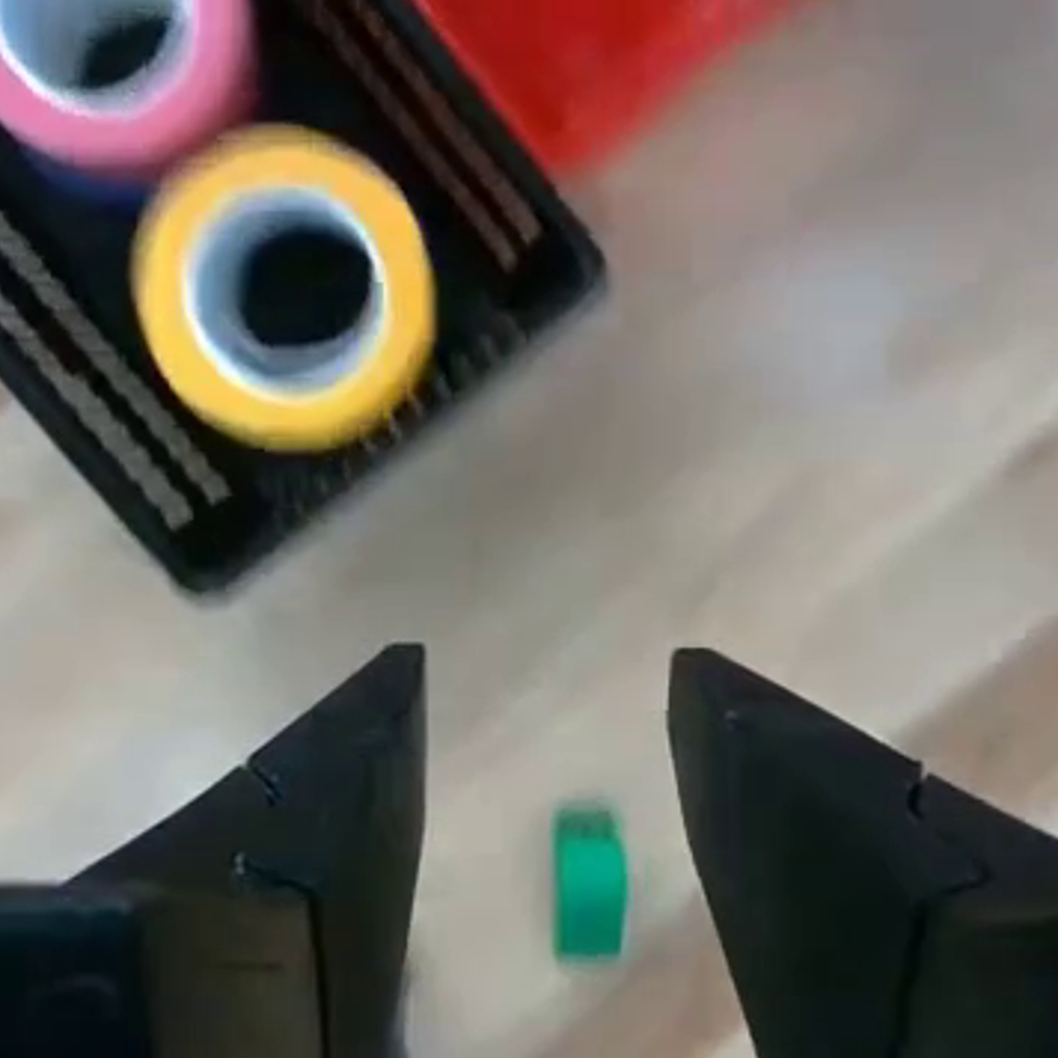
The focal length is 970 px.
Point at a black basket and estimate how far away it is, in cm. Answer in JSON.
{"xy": [141, 471], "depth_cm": 21.3}
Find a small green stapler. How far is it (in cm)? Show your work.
Location: (589, 884)
Edge pixels: (589, 797), (589, 961)
Size in the image = 961 − 797 = 164 px
Actual size ≈ 4.3 cm
Depth = focal length × actual size / size in the image = 970 × 4.3 / 164 = 25.4 cm
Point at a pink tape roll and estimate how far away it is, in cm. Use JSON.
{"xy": [93, 57], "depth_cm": 23.2}
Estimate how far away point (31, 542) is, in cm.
26.0
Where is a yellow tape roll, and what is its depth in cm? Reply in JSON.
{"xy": [286, 286], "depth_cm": 23.0}
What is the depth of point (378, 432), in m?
0.212
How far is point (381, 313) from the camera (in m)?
0.199
